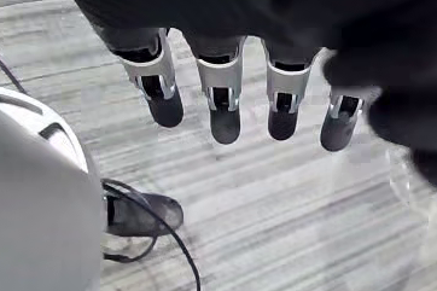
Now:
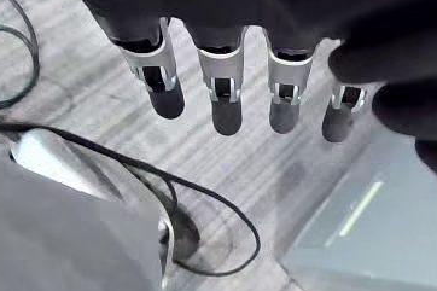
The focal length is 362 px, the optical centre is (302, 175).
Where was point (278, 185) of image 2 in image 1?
out of view
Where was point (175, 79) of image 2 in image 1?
moved
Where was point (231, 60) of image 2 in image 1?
moved
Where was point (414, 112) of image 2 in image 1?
on the gripper
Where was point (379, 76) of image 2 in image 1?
on the gripper
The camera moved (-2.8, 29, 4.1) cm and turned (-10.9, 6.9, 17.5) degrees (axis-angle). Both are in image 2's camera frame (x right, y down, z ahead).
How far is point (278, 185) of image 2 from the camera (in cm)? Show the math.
In image 1: out of view, so can't triangulate
Depth by eye ≈ 59.7 cm
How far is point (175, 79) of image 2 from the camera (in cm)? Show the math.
In image 1: it moved, so can't triangulate
Depth by eye ≈ 15.1 cm
